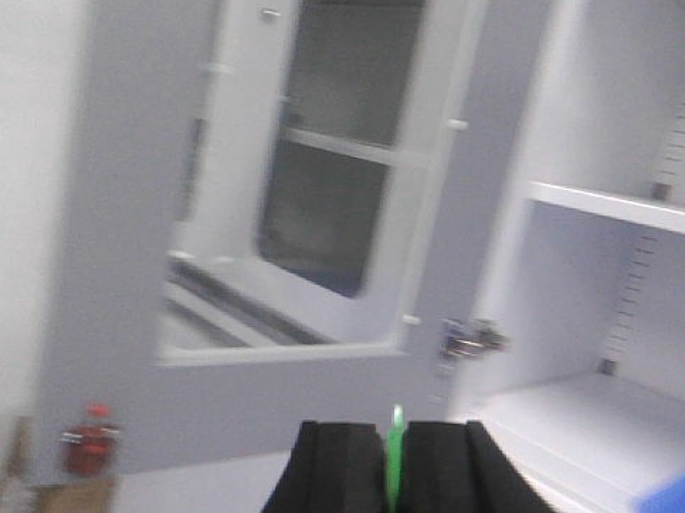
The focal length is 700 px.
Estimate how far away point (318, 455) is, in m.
0.103
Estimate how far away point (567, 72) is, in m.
0.764
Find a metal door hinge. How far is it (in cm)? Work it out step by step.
Position in the image: (468, 339)
Edges: (474, 357), (475, 320)
Apparent span = sqrt((475 - 474)**2 + (357 - 320)**2) = 37 px
True span ~ 3.9 cm
Depth = focal length * true span / apparent span = 700 * 3.9 / 37 = 73.8 cm
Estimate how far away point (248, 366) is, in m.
0.570
